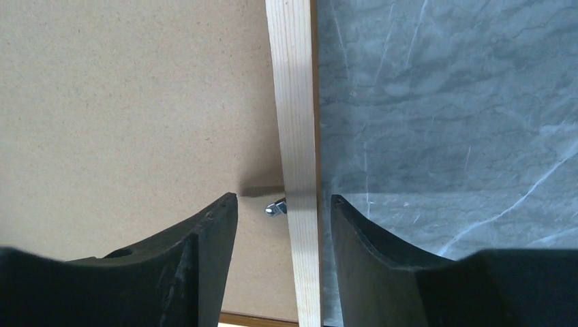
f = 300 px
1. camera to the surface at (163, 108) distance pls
142 mm
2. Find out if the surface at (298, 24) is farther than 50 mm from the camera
yes
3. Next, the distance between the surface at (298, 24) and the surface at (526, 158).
116 mm
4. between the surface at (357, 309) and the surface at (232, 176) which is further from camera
the surface at (232, 176)
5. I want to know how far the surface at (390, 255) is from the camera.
72 mm
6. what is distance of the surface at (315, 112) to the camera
121 mm
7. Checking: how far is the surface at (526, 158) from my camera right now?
131 mm
